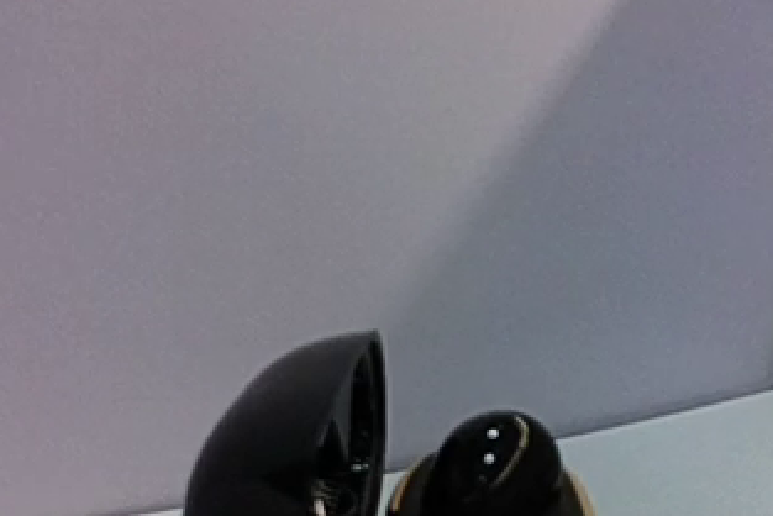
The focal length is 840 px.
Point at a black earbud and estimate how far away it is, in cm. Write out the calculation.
Location: (497, 467)
Edge pixels: (430, 472), (561, 472)
Size in pixels = 561 - 430 = 131 px
True size ~ 1.4 cm
Depth = focal length * true size / size in pixels = 840 * 1.4 / 131 = 9.0 cm
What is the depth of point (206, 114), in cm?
58.5
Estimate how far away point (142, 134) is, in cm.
56.2
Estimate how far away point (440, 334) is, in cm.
74.7
